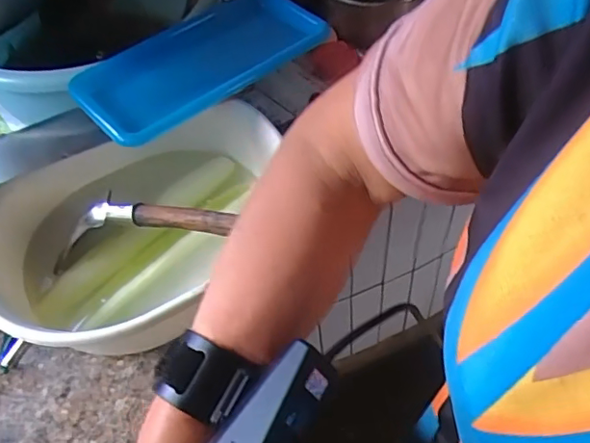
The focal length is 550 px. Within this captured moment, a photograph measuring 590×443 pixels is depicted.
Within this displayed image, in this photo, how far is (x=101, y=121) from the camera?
0.55 metres

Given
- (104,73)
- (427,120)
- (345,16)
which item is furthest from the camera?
(345,16)

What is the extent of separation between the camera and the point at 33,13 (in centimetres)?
66.8

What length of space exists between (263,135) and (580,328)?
0.48 m

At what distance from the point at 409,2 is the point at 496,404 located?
0.69 meters

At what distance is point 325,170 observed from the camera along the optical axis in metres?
0.29

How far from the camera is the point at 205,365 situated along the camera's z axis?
274 millimetres

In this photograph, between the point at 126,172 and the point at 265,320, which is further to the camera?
the point at 126,172

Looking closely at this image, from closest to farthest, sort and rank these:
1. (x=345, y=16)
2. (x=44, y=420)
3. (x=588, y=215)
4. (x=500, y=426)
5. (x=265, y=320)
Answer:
1. (x=588, y=215)
2. (x=500, y=426)
3. (x=265, y=320)
4. (x=44, y=420)
5. (x=345, y=16)

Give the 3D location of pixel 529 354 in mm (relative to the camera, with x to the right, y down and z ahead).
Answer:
(70, 40, 166)

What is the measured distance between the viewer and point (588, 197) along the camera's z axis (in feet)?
0.51

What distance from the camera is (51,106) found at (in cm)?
63.1

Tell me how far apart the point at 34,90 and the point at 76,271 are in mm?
210

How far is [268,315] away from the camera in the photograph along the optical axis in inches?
11.06

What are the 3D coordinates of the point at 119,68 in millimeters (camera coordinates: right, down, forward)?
(-187, -163, 585)

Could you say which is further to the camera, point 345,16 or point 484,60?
point 345,16

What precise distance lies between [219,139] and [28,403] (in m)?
0.33

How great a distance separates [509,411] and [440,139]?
0.344ft

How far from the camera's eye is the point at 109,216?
54.2 centimetres

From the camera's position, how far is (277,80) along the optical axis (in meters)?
0.74

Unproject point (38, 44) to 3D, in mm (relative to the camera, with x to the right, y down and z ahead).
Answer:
(-332, -229, 709)

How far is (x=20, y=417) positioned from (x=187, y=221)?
0.830 feet

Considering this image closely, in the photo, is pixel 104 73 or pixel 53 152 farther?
pixel 53 152
